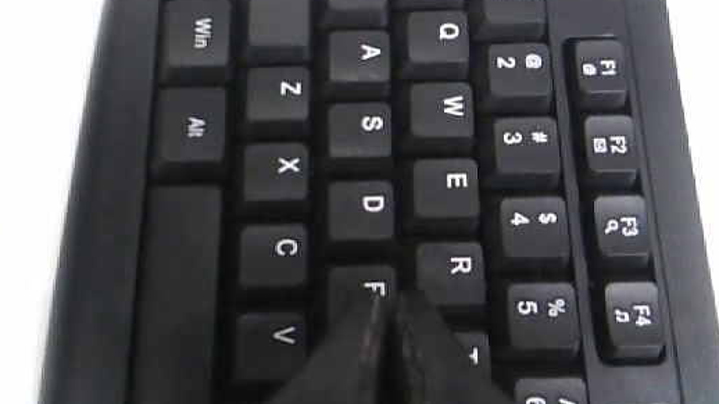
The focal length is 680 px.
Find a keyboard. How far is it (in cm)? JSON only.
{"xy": [378, 95], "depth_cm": 16.1}
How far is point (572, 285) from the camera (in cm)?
14.8
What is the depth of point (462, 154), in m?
0.16
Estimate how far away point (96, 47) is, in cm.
17.2
